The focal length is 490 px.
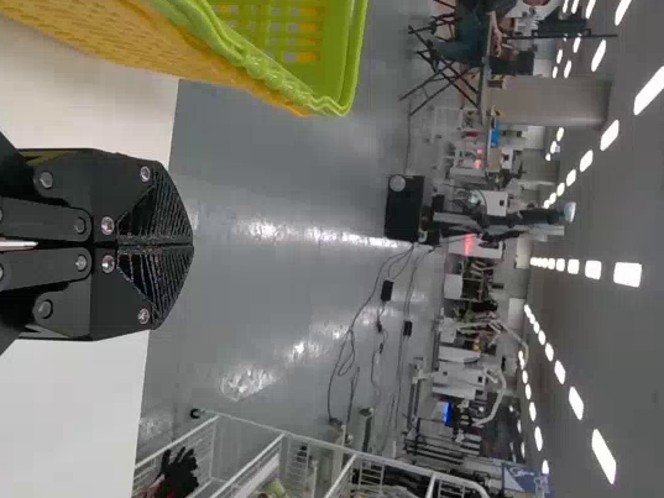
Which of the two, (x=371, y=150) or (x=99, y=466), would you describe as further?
(x=371, y=150)

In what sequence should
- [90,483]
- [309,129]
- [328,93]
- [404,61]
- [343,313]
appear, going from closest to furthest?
[328,93], [90,483], [309,129], [343,313], [404,61]

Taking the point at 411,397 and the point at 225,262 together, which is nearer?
the point at 225,262

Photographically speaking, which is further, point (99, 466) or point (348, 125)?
point (348, 125)

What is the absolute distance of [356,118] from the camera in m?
3.305

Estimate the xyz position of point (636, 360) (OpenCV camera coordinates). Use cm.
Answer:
(326.7, 120.0, 506.1)

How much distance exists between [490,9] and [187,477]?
13.955 ft

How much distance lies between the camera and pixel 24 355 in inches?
15.68

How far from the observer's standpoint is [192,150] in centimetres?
168.8

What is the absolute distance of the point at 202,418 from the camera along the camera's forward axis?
195.7 centimetres

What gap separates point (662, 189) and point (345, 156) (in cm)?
371.5

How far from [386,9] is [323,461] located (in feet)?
11.180

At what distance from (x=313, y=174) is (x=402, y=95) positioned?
213.4cm

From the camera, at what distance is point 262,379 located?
244.2cm

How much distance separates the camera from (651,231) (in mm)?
5019

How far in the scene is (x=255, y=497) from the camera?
1.613 metres

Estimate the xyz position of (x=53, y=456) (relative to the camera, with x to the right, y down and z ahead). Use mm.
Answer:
(-243, 183, 438)

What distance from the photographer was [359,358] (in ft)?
13.612

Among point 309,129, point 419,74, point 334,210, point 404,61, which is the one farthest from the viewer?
point 419,74

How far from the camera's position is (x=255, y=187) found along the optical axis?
212.6cm

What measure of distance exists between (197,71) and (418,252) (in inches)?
234.48

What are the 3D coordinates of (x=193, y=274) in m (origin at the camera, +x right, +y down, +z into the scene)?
(-0.496, 0.093, 1.781)

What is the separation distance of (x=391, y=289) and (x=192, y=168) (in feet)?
10.976
